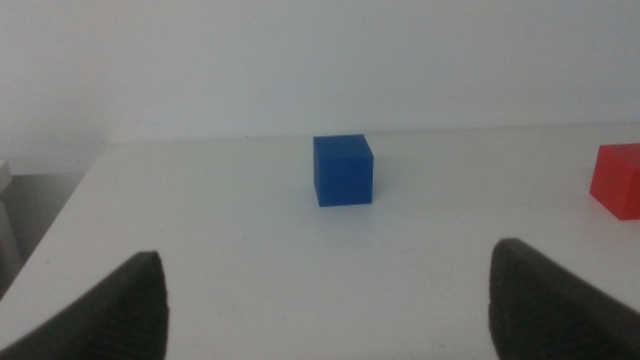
Check whether the blue cube at x=342, y=170 sits less than 20 centimetres away from the jaw tips.
no
Is the fingertip distance to the red cube at x=638, y=181 shorter than 80 centimetres?
yes
